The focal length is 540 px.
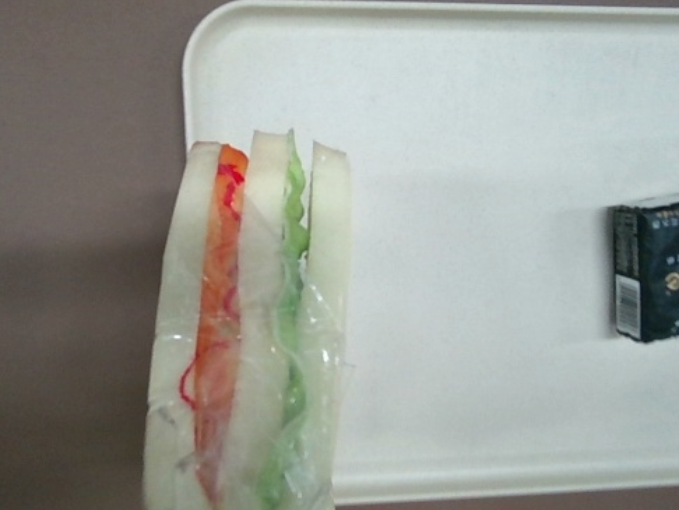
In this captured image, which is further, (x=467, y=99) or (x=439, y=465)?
(x=439, y=465)

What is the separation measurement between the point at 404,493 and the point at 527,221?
0.172 metres

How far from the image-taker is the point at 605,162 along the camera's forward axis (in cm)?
29.5

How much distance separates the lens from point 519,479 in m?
0.321

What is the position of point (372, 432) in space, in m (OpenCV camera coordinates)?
(0.019, 0.102, 0.307)

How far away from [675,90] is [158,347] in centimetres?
30.3

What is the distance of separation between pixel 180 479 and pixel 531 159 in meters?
0.252

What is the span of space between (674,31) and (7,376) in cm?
39.6

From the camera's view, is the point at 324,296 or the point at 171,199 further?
the point at 171,199

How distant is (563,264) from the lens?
302 millimetres

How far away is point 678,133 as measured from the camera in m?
0.297

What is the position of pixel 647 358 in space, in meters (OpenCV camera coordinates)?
(0.180, 0.061, 0.317)

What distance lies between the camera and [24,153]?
268 mm

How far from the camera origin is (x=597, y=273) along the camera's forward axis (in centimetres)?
30.5

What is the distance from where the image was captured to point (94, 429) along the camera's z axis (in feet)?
0.964

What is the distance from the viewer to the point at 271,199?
0.117 meters

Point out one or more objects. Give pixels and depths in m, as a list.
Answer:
- sandwich [252,384]: 0.100 m
